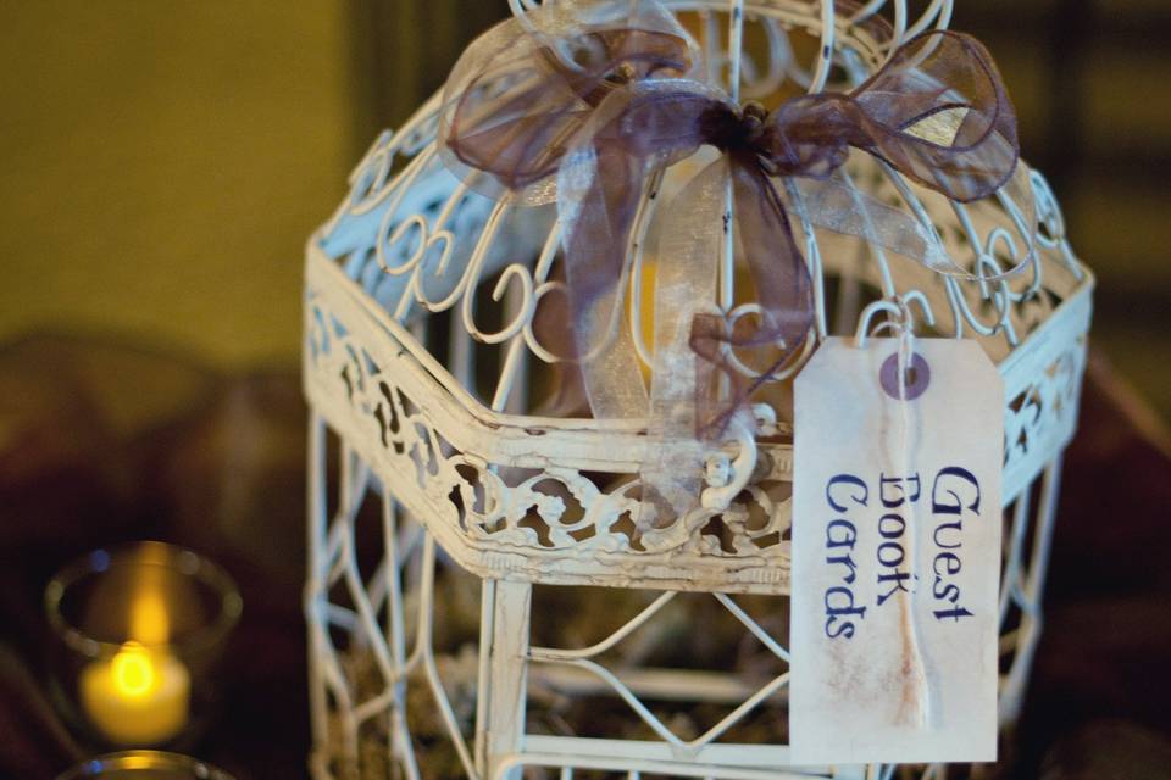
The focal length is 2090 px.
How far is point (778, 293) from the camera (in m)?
0.57
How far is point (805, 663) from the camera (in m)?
0.59
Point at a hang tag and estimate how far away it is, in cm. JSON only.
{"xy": [895, 553], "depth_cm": 59.1}
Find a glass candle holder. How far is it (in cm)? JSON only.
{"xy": [140, 642], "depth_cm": 74.4}
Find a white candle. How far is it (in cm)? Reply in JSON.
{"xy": [137, 695], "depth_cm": 72.7}
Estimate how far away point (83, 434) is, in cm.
81.9
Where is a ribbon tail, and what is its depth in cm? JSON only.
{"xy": [676, 351], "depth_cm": 57.2}
